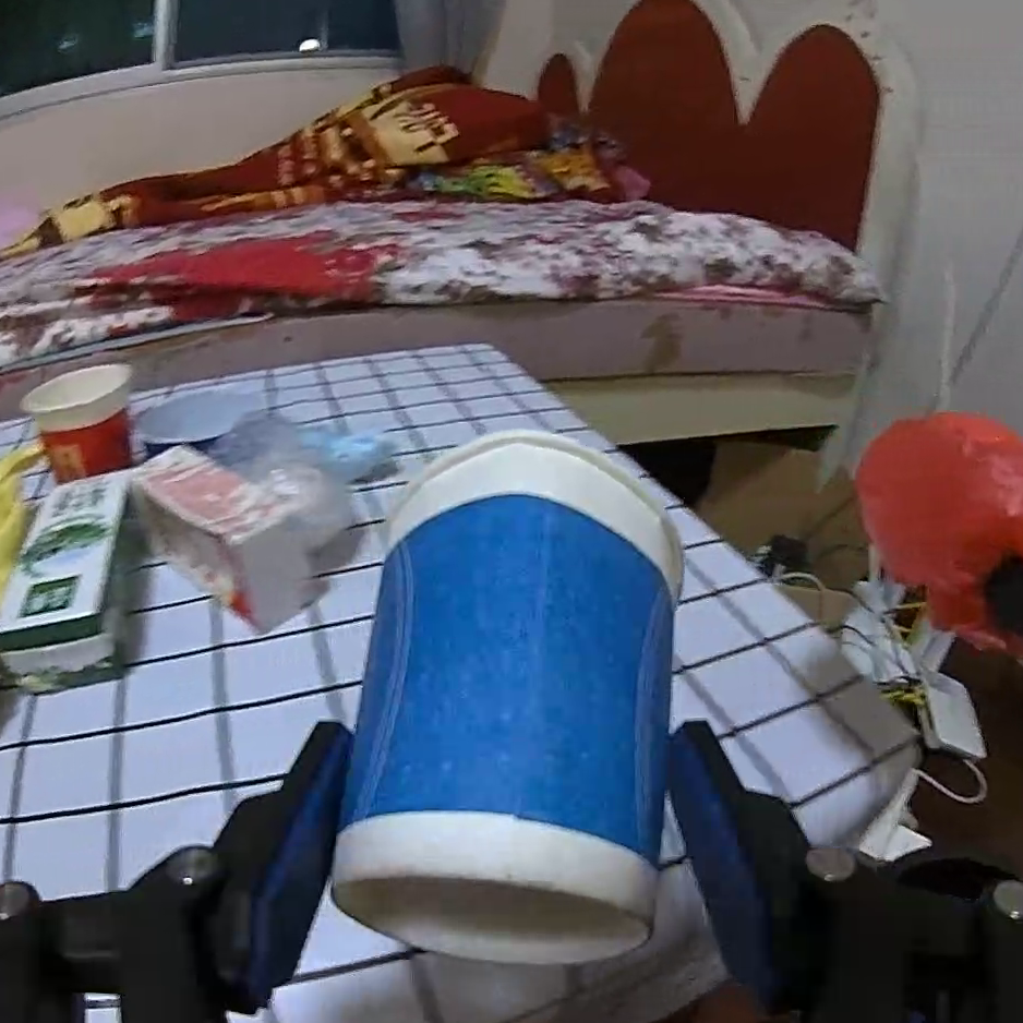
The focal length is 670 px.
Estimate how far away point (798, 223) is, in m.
1.004
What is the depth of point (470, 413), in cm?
48.3
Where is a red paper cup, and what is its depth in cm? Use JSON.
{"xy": [76, 409], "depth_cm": 30.6}
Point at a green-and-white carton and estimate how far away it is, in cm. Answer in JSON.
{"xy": [64, 606], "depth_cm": 23.1}
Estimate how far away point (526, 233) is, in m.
0.748
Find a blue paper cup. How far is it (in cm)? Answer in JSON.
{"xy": [501, 823], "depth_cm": 8.3}
